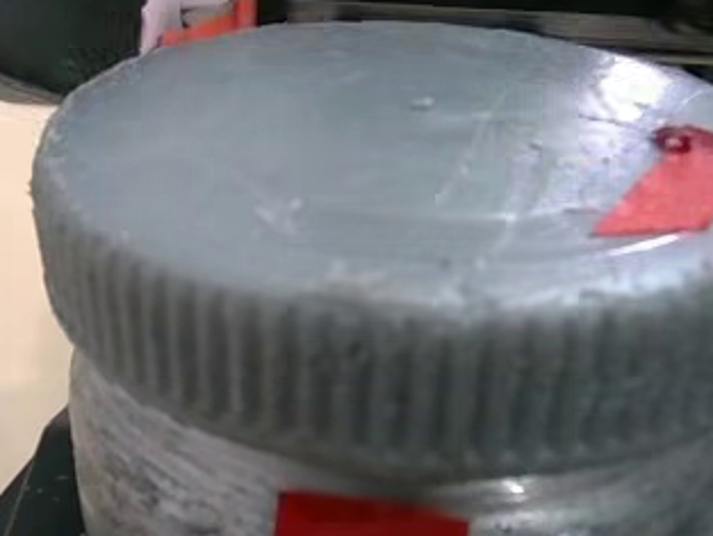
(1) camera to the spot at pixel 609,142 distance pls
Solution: 6.3 centimeters
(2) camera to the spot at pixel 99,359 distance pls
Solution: 5.5 centimeters
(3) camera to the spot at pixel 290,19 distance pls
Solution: 11.7 centimeters
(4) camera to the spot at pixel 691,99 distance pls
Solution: 6.9 centimeters
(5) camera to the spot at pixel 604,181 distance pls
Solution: 6.0 centimeters
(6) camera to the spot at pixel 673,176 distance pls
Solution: 6.1 centimeters
